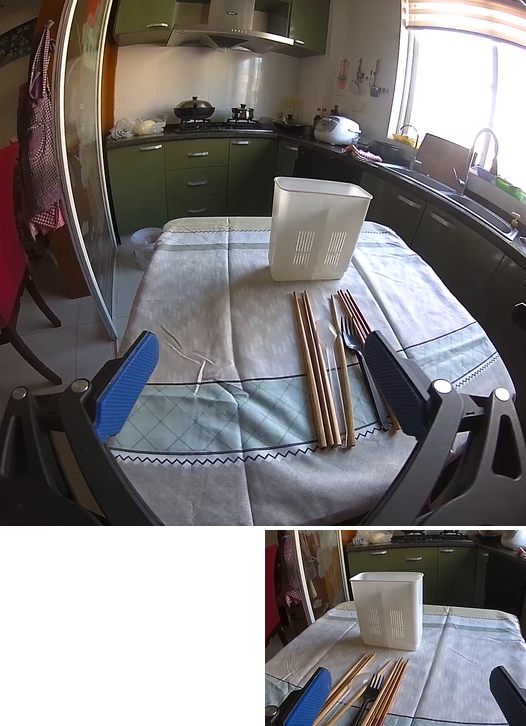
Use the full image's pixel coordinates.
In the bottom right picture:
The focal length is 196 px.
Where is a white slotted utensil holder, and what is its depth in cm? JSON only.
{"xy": [390, 610], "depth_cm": 38.3}
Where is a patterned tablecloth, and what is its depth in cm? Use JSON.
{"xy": [466, 661], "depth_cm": 37.7}
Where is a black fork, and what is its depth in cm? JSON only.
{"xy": [369, 699], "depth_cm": 29.8}
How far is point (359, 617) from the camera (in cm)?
41.6
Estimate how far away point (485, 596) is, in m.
1.68
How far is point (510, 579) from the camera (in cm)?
117.6
